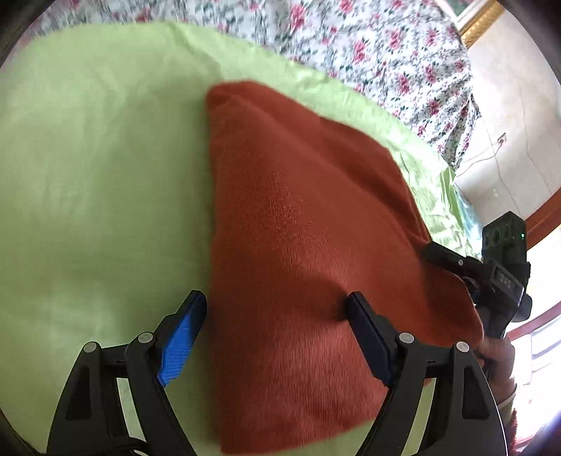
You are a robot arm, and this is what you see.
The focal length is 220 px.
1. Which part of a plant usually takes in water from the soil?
The roots usually take in water from the soil.
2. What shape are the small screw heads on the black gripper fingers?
Round
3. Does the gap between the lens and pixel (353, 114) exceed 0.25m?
Yes
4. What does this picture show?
Black gripper fingers are at a reddish-brown cloth on a light green sheet, with floral fabric behind it and a second black gripper held by a hand at the right.
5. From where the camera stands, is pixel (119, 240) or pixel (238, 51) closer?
Pixel (119, 240)
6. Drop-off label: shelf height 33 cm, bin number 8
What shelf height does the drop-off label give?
The label gives a shelf height of 33 cm.
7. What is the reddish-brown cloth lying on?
On a light green sheet
